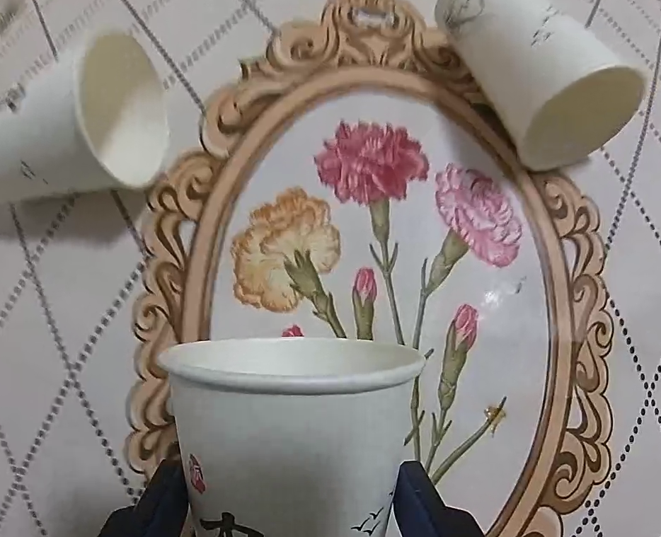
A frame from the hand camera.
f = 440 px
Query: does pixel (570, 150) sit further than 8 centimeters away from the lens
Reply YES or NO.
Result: YES
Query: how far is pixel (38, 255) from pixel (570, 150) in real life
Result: about 26.1 centimeters
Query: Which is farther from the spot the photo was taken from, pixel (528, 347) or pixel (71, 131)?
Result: pixel (528, 347)
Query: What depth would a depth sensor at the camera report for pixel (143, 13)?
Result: about 22.8 centimeters
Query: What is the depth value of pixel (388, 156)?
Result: about 19.3 centimeters
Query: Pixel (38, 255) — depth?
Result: about 18.3 centimeters
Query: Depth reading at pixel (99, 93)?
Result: about 14.4 centimeters
